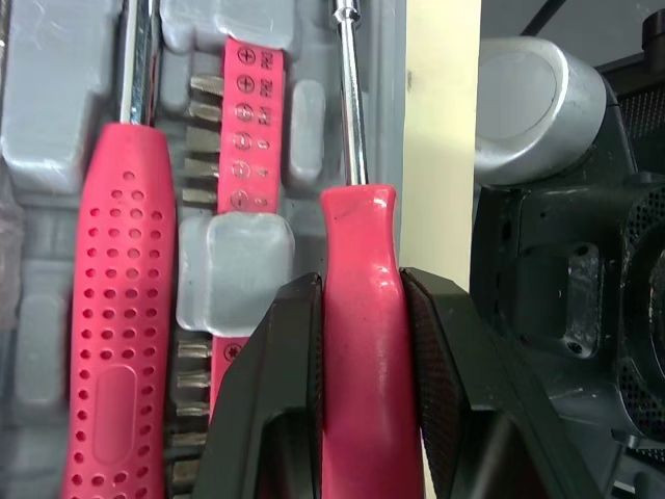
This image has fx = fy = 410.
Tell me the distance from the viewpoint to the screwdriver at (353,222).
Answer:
~3.7 inches
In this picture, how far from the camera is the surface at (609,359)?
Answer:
~7.6 inches
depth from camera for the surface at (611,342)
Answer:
~7.6 inches
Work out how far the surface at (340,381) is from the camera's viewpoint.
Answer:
~3.2 inches
